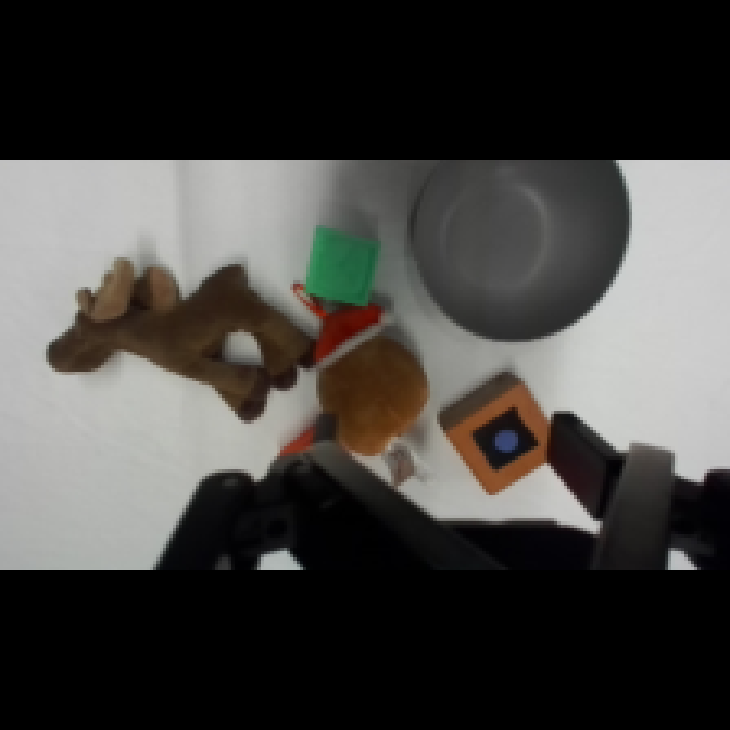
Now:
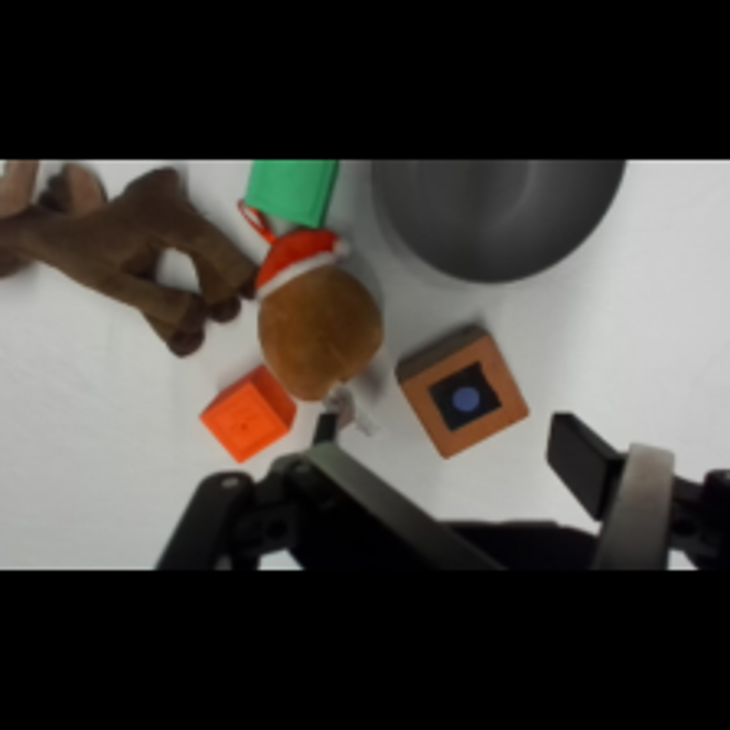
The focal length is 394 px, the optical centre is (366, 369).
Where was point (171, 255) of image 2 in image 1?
[236, 337]
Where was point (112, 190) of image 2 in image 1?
[185, 287]
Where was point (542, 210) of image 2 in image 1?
[558, 271]
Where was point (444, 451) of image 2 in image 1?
[490, 488]
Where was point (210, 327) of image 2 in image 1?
[271, 394]
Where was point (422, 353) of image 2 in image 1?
[461, 401]
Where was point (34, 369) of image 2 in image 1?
[117, 443]
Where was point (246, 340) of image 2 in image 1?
[304, 404]
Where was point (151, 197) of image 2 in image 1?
[224, 292]
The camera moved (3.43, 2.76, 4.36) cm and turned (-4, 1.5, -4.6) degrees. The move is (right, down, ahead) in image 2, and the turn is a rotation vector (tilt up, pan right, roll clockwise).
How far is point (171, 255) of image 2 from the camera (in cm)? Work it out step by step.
Match in image 1: (236, 337)
Lens distortion: small
With the camera's turn undone = (236, 337) rotated by (4, -1.5, 4.6) degrees = (227, 298)
Shift in x = 227 - 171 = 56 px
Pixels from centre = 227 - 366 = -139 px
Depth = (focal length * move right - pixels from centre * move ahead) / shift = (394 * 3.43 - (-139) * 4.36) / 56 = (1351.42 - (-606.04)) / 56 = 1957.46 / 56 = 35.0 cm
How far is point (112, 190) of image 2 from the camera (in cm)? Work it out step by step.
Match in image 1: (185, 287)
Lens distortion: small
With the camera's turn undone = (185, 287) rotated by (4, -1.5, 4.6) degrees = (177, 241)
Shift in x = 177 - 112 = 65 px
Pixels from centre = 177 - 366 = -189 px
Depth = (focal length * move right - pixels from centre * move ahead) / shift = (394 * 3.43 - (-189) * 4.36) / 65 = (1351.42 - (-824.04)) / 65 = 2175.46 / 65 = 33.5 cm
